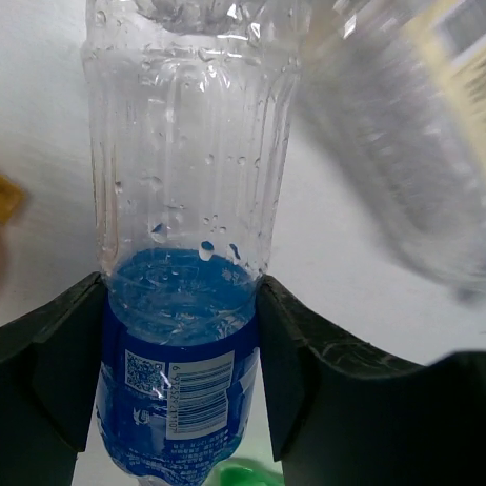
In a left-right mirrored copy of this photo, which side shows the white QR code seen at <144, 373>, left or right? Right
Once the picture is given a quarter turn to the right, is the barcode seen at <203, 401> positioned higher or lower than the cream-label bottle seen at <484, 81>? Higher
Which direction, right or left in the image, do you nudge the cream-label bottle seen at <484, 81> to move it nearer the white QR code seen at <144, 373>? Left
